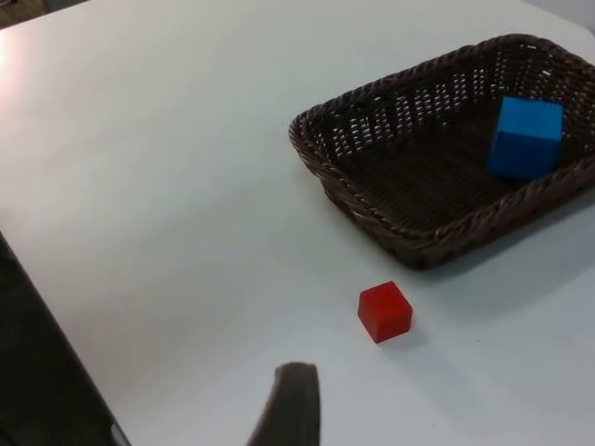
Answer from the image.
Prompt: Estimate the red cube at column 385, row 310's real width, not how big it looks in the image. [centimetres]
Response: The red cube at column 385, row 310: about 3.9 centimetres.

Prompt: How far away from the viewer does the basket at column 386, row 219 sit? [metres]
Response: About 0.517 metres.

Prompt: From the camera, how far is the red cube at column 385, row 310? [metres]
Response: About 0.489 metres.

